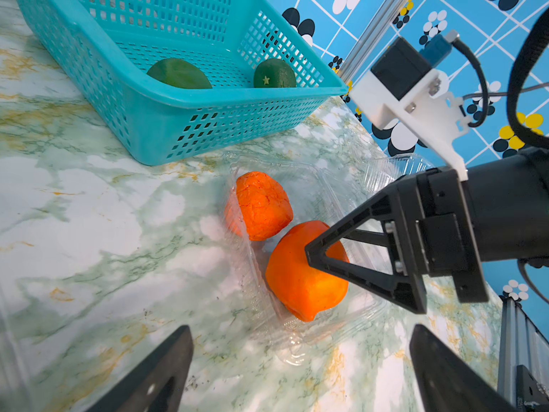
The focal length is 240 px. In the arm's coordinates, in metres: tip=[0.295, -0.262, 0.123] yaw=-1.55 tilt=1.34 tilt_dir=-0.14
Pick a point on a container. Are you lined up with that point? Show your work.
Container: at (298, 340)
Where the gripper would land if lowered straight down: (204, 395)
Gap right in the picture ≈ 0.074 m
Gap up in the picture ≈ 0.044 m
Picture right, in the arm's axes = (cos(yaw), sin(yaw)) = (cos(-1.55), sin(-1.55)) = (0.021, -1.000)
Picture up, in the arm's axes = (-sin(yaw), cos(yaw)) = (1.000, 0.021)
Move = gap right × picture right + gap up × picture up = 0.074 × (0.021, -1.000) + 0.044 × (1.000, 0.021) = (0.046, -0.073) m
Target = tip + move = (0.295, -0.262) + (0.046, -0.073) = (0.341, -0.335) m
Distance to move = √(0.046² + (-0.073)²) = 0.086 m
Lined up (within 0.02 m)? 0.086 ≥ 0.02, so no
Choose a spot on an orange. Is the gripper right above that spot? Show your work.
Orange: at (310, 291)
Where the gripper would land if lowered straight down: (204, 395)
Gap right in the picture ≈ 0.051 m
Gap up in the picture ≈ 0.059 m
Picture right, in the arm's axes = (cos(yaw), sin(yaw)) = (cos(-1.55), sin(-1.55)) = (0.021, -1.000)
Picture up, in the arm's axes = (-sin(yaw), cos(yaw)) = (1.000, 0.021)
Move = gap right × picture right + gap up × picture up = 0.051 × (0.021, -1.000) + 0.059 × (1.000, 0.021) = (0.060, -0.050) m
Target = tip + move = (0.295, -0.262) + (0.060, -0.050) = (0.355, -0.312) m
Distance to move = √(0.060² + (-0.050)²) = 0.078 m
Lined up (within 0.02 m)? 0.078 ≥ 0.02, so no
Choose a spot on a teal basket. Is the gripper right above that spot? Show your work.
Teal basket: at (105, 39)
Where the gripper would land if lowered straight down: (204, 395)
Gap right in the picture ≈ -0.134 m
Gap up in the picture ≈ 0.131 m
Picture right, in the arm's axes = (cos(yaw), sin(yaw)) = (cos(-1.55), sin(-1.55)) = (0.021, -1.000)
Picture up, in the arm's axes = (-sin(yaw), cos(yaw)) = (1.000, 0.021)
Move = gap right × picture right + gap up × picture up = -0.134 × (0.021, -1.000) + 0.131 × (1.000, 0.021) = (0.128, 0.137) m
Target = tip + move = (0.295, -0.262) + (0.128, 0.137) = (0.423, -0.125) m
Distance to move = √(0.128² + 0.137²) = 0.187 m
Lined up (within 0.02 m)? 0.187 ≥ 0.02, so no
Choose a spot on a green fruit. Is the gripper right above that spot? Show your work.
Green fruit: at (174, 72)
Where the gripper would land if lowered straight down: (204, 395)
Gap right in the picture ≈ -0.115 m
Gap up in the picture ≈ 0.211 m
Picture right, in the arm's axes = (cos(yaw), sin(yaw)) = (cos(-1.55), sin(-1.55)) = (0.021, -1.000)
Picture up, in the arm's axes = (-sin(yaw), cos(yaw)) = (1.000, 0.021)
Move = gap right × picture right + gap up × picture up = -0.115 × (0.021, -1.000) + 0.211 × (1.000, 0.021) = (0.209, 0.119) m
Target = tip + move = (0.295, -0.262) + (0.209, 0.119) = (0.504, -0.143) m
Distance to move = √(0.209² + 0.119²) = 0.241 m
Lined up (within 0.02 m)? 0.241 ≥ 0.02, so no
